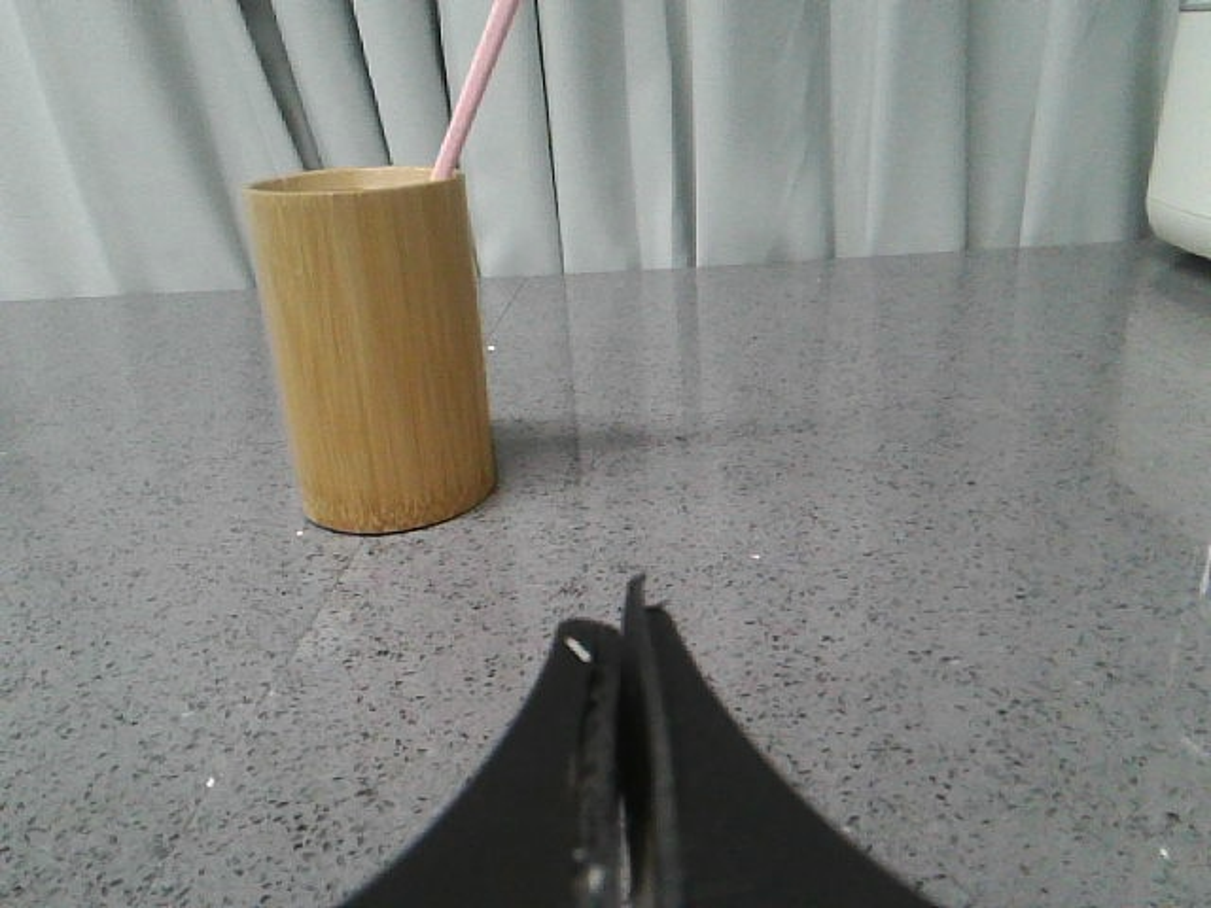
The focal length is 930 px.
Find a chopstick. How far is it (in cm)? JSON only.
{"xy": [473, 86], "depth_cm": 33.5}
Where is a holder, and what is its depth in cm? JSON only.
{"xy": [373, 349], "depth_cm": 33.6}
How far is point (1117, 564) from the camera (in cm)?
31.0
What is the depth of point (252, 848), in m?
0.22
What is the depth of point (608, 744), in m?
0.09
